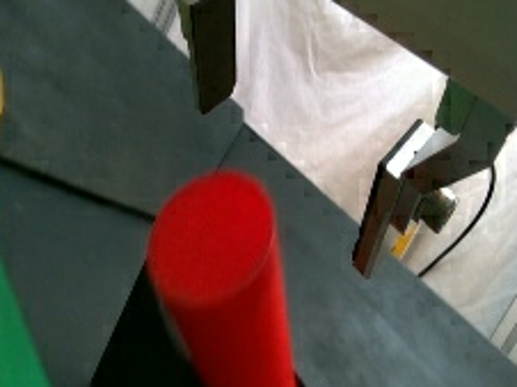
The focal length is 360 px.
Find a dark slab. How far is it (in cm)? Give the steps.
Position in the image: (97, 99)
Opposite edges: (4, 156), (135, 12)
Size in the image = √((135 − 4)² + (156 − 12)²) = 195 px
True size ≈ 22.4 cm
Depth = focal length × true size / size in the image = 360 × 22.4 / 195 = 41.4 cm
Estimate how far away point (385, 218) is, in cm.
11.2
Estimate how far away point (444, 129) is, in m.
0.09
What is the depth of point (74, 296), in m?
0.26
